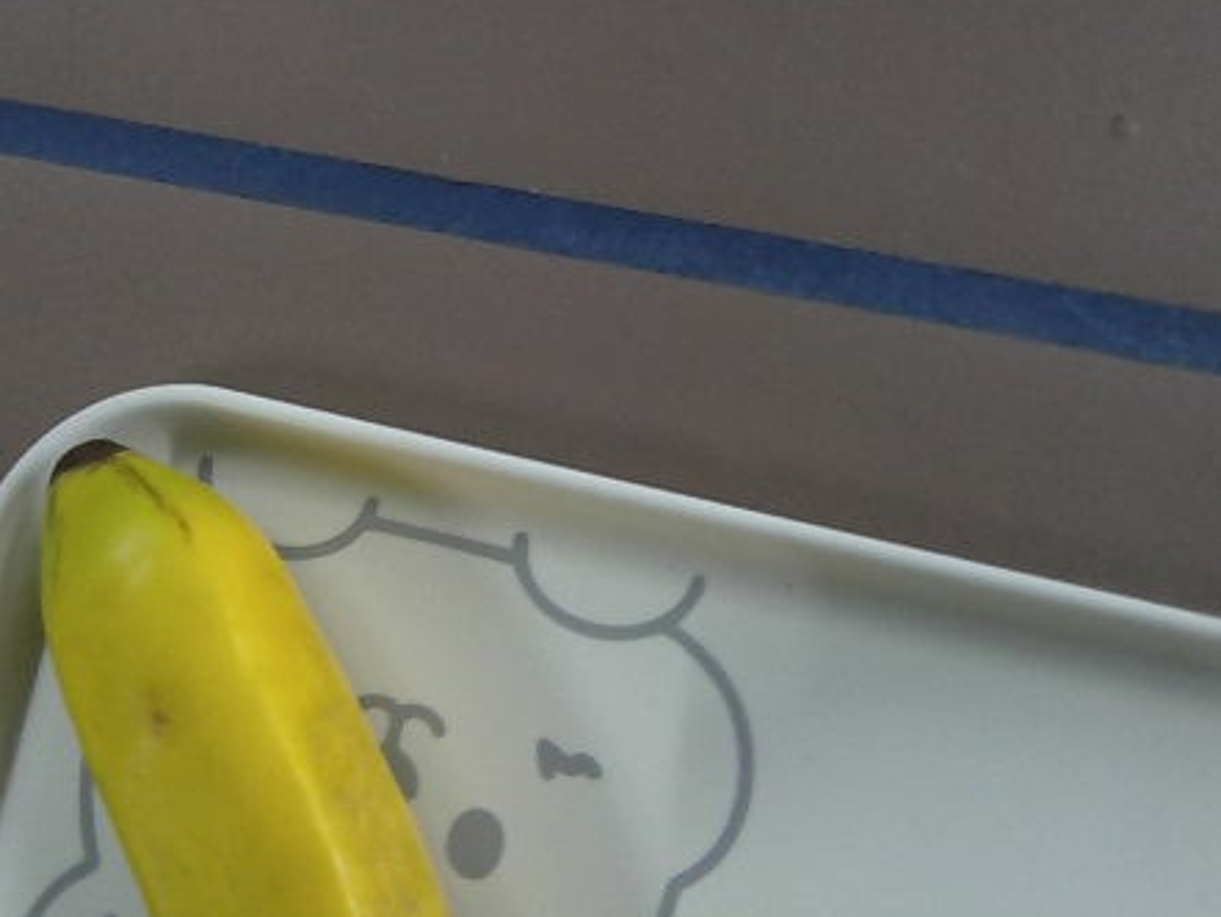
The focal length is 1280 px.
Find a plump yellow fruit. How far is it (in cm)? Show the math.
Pixel: (280, 863)
Endpoints: (102, 792), (351, 692)
Size in pixels = √((351 − 102)² + (792 − 692)²) = 268 px
Physical size ≈ 3.7 cm
Depth = focal length × physical size / size in pixels = 1280 × 3.7 / 268 = 17.7 cm
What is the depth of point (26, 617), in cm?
21.3
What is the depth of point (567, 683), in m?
0.205
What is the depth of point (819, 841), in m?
0.197
